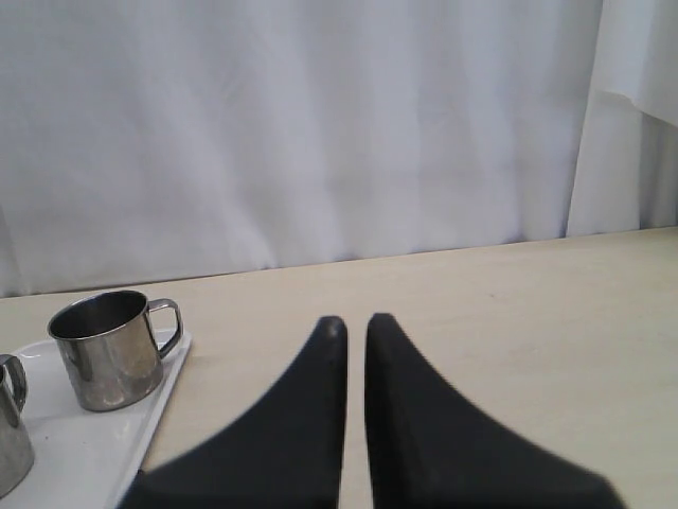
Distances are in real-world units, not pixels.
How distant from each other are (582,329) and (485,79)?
308 mm

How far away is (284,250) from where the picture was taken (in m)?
0.711

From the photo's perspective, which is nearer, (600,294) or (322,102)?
(600,294)

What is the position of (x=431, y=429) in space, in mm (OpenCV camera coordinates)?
(12, 26, 70)

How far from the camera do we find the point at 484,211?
70.3cm

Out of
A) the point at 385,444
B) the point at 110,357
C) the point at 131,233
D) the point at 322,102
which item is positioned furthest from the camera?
the point at 131,233

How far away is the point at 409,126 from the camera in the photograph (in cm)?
65.0

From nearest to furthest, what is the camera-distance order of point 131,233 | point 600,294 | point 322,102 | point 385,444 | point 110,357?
point 385,444 < point 110,357 < point 600,294 < point 322,102 < point 131,233

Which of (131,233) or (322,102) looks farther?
(131,233)

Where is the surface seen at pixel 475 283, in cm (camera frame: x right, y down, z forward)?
(16.4, 6.0, 62.7)

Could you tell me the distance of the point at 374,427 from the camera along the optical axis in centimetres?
9.9

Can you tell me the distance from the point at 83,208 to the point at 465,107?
49.8 cm

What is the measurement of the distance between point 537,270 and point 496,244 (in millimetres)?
90

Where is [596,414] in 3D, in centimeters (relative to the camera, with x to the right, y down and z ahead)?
(20.2, 14.1, 41.2)

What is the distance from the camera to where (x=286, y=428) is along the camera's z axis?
7.0 cm

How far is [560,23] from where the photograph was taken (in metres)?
0.612

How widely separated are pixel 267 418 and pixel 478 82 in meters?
0.622

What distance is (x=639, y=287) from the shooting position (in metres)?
0.586

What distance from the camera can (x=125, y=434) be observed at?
1.438 feet

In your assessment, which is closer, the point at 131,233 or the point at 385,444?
the point at 385,444

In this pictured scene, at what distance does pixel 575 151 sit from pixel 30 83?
2.190 ft

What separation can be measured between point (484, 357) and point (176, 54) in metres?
0.468

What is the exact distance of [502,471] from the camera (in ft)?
0.188
